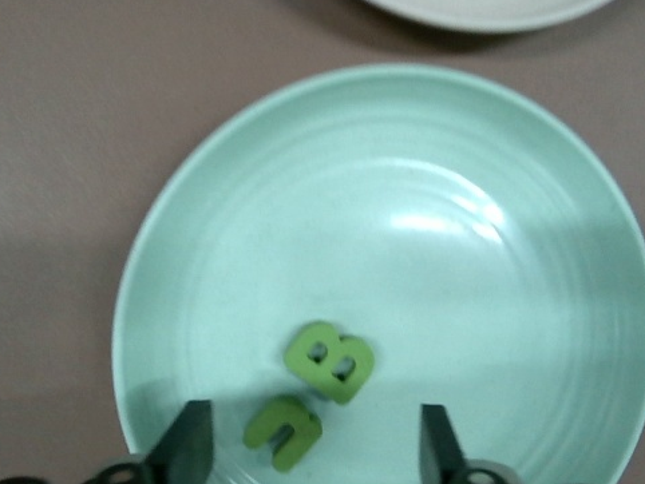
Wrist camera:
Input: Please estimate how far the surface at (175, 142) lies from the surface at (416, 190). Use centimeters.
Output: 9.2
Input: What distance is the surface at (159, 118) from the camera at? Use centimeters.
Output: 19.3
Input: Locate a green plate and estimate the distance from the camera (centimeters).
Output: (518, 321), 20.4 cm
